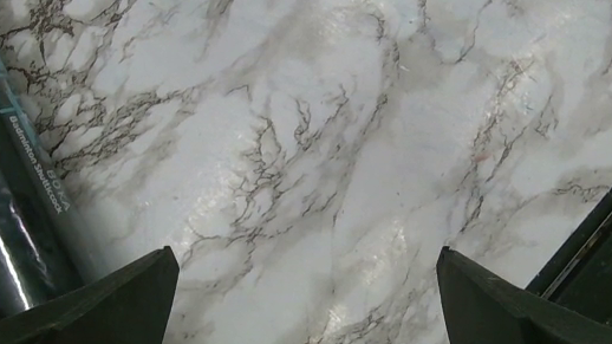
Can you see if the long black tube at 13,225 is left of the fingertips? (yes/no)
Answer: yes
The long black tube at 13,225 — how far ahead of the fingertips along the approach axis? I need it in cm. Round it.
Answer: 8 cm
